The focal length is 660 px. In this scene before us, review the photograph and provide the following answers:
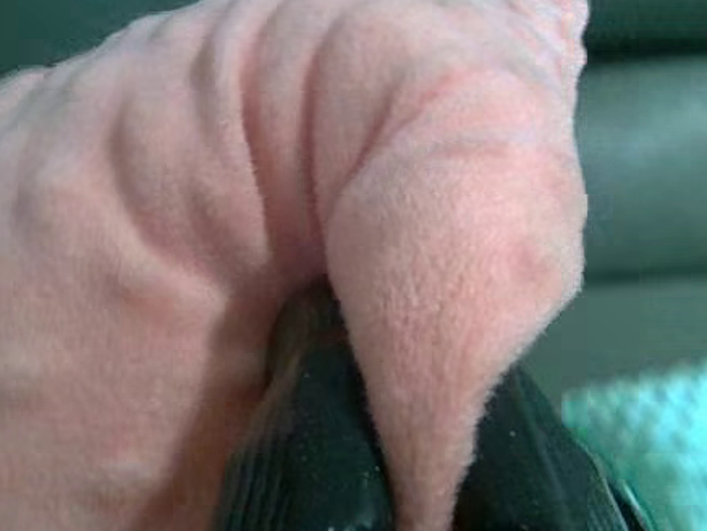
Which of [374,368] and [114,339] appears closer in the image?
[374,368]

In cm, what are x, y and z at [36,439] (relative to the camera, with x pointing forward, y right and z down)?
(8.6, -4.3, 2.4)

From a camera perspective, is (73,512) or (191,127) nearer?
(73,512)

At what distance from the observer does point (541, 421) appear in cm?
6.2

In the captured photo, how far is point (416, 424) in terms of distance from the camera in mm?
61

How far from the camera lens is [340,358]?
0.07 m

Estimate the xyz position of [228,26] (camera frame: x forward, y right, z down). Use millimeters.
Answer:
(114, -22, -42)

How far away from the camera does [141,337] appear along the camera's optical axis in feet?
0.31

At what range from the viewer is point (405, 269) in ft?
0.22

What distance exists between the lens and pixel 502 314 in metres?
0.06

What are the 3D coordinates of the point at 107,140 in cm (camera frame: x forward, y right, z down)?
(10.9, -4.2, -2.1)

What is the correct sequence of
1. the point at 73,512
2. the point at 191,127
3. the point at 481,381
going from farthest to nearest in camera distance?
the point at 191,127 → the point at 73,512 → the point at 481,381

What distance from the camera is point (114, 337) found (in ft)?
0.30

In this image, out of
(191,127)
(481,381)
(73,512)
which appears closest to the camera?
(481,381)

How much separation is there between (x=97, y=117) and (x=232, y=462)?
7.5 cm

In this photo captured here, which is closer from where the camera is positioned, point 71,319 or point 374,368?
point 374,368

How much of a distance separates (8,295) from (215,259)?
0.03 meters

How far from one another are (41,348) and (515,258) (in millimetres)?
67

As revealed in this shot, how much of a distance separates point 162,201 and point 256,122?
0.02 metres

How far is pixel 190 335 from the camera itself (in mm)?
94

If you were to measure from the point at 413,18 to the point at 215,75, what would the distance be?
34mm

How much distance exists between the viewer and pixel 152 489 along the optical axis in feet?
0.28

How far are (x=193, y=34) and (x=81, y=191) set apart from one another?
37mm
